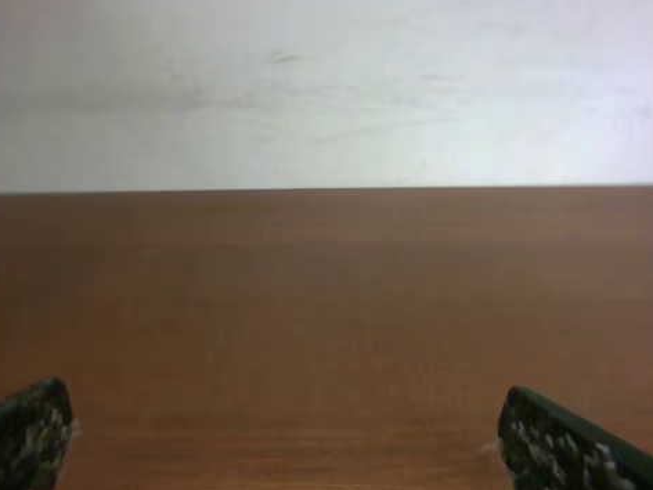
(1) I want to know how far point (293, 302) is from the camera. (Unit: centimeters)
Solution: 40.6 centimeters.
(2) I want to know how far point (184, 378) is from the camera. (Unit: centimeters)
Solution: 32.5 centimeters.
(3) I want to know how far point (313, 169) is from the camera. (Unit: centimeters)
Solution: 62.1 centimeters.
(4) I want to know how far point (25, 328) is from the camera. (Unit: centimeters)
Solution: 37.1 centimeters.
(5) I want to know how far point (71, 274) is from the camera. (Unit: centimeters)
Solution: 44.4 centimeters.
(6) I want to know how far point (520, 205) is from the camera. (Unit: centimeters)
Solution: 58.1 centimeters.
